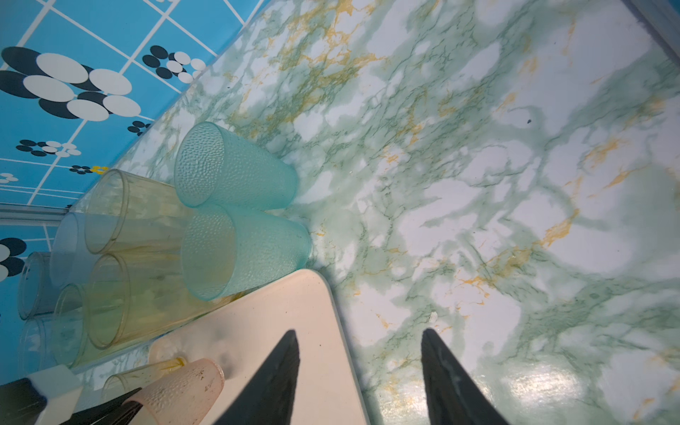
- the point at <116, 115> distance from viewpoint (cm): 50.6
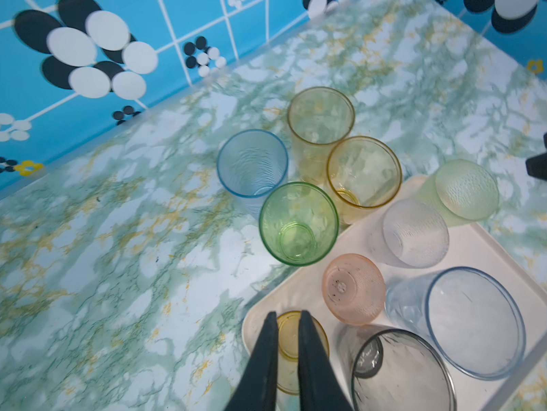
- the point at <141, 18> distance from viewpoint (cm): 37.6
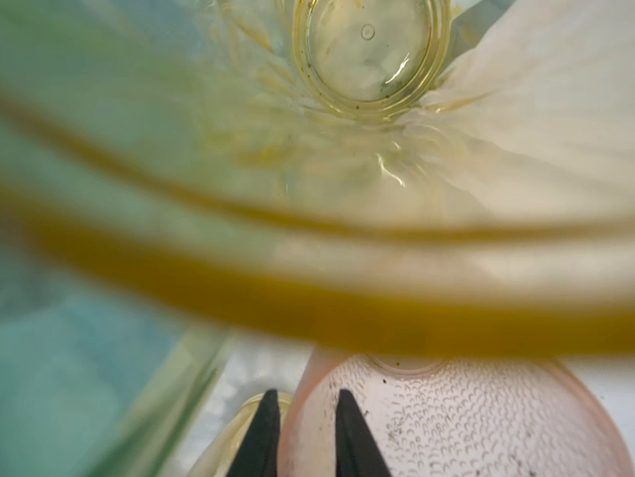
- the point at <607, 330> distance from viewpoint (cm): 13.9
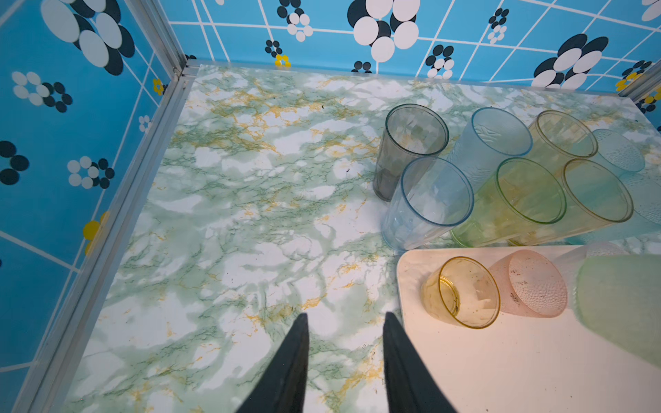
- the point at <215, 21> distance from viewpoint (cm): 48.4
